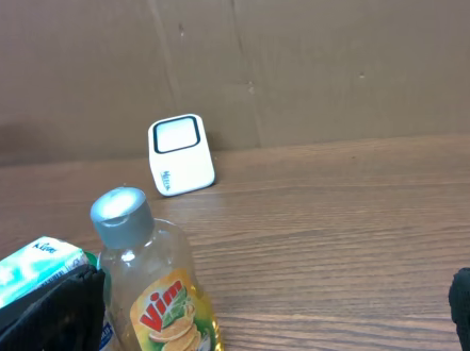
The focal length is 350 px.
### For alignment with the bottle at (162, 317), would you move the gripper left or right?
To center on the bottle at (162, 317), the arm must translate left.

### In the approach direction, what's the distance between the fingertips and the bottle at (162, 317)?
Projected onto the approach axis, the distance from the fingertips to the bottle at (162, 317) comes to 82 millimetres.

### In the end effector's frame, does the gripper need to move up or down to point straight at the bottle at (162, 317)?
In the tool frame, pointing straight at the bottle at (162, 317) requires the gripper to move down.

